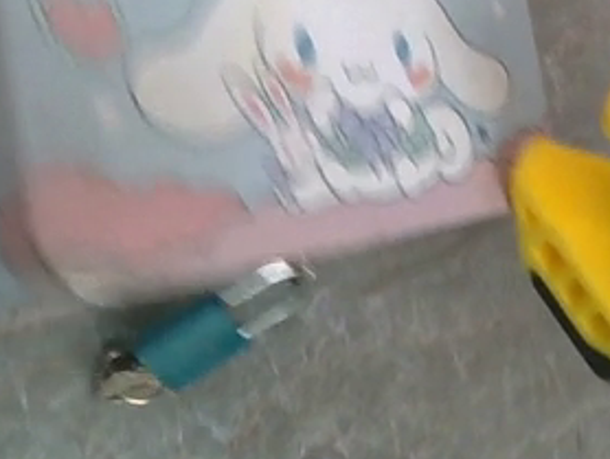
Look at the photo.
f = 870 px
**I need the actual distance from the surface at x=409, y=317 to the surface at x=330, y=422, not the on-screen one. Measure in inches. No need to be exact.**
2 in

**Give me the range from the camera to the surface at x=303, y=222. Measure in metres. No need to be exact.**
0.19 m

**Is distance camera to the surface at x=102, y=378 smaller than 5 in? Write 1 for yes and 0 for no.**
0

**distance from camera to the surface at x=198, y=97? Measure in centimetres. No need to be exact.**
17 cm

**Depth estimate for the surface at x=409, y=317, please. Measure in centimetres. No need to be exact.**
32 cm

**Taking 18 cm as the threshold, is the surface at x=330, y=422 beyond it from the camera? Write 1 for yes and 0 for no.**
1

